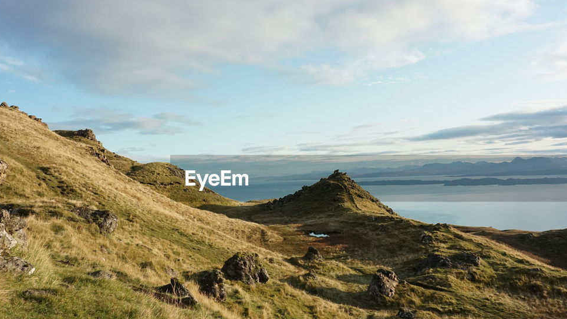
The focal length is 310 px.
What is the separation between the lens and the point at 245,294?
2025 centimetres

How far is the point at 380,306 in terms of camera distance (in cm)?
2663

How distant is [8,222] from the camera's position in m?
13.0

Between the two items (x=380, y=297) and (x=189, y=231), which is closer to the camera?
(x=380, y=297)

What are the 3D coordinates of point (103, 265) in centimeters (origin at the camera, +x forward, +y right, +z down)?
(1477, -880, 525)

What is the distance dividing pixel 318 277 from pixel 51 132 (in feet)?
226

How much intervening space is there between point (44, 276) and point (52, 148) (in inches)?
1952

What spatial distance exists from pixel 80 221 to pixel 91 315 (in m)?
16.3

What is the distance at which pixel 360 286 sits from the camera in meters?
30.8

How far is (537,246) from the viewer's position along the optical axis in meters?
55.8

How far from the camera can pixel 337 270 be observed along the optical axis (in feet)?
116

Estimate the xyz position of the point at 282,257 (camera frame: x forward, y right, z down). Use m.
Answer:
(39.17, -0.16, 12.82)

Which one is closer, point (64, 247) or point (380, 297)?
point (64, 247)

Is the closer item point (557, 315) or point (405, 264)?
point (557, 315)

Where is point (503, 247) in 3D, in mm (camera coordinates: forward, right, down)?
(46890, 34099, 13677)

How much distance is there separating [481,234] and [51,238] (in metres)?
79.8

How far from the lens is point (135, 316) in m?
9.31

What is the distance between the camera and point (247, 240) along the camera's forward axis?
4940cm

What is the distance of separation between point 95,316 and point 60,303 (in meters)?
1.06

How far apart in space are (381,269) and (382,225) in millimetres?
30365

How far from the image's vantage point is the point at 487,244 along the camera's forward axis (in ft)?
145

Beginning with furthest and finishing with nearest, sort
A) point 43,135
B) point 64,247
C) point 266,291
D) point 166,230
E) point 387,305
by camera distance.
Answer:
point 43,135, point 166,230, point 387,305, point 266,291, point 64,247

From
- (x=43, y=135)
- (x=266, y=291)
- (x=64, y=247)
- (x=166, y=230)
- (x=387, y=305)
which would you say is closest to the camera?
(x=64, y=247)
